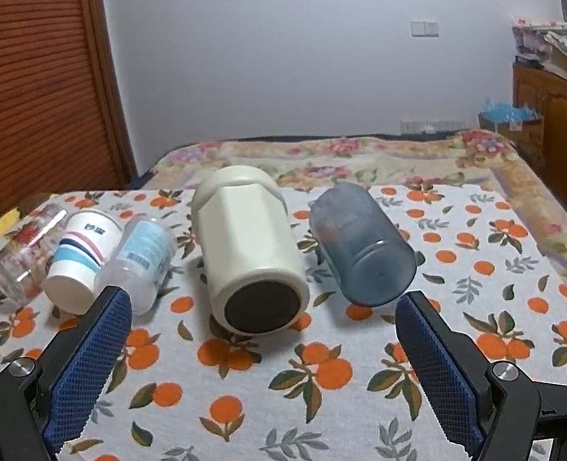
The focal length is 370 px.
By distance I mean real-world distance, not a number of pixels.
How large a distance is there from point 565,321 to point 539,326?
0.028m

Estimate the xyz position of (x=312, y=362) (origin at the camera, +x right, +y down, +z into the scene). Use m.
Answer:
(0.020, 0.092, 0.247)

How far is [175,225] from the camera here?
0.432 m

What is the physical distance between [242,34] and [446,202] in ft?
6.309

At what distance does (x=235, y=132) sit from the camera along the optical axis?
7.455 feet

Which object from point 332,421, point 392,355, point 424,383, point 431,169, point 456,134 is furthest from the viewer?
point 456,134

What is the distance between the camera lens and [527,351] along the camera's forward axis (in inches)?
8.66

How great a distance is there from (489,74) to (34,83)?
230.1cm

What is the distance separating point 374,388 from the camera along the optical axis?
0.223 meters

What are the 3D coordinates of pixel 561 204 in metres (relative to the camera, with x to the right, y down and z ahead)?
(0.766, -0.047, 0.817)

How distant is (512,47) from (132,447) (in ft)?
8.119

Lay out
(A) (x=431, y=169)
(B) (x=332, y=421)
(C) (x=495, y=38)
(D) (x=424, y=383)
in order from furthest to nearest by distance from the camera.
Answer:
(C) (x=495, y=38), (A) (x=431, y=169), (B) (x=332, y=421), (D) (x=424, y=383)

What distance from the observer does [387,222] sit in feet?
0.935

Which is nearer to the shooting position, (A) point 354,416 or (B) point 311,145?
(A) point 354,416

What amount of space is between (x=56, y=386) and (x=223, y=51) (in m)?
2.243

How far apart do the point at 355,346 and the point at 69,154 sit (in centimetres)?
115.1

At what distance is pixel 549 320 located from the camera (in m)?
0.237

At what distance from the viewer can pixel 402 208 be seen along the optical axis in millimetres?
418

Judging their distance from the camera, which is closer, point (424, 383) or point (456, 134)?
point (424, 383)

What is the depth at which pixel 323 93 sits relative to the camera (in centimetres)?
208.0

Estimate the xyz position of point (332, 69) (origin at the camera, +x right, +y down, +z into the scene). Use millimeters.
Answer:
(291, -918, 1998)

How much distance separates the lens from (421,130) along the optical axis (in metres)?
2.121
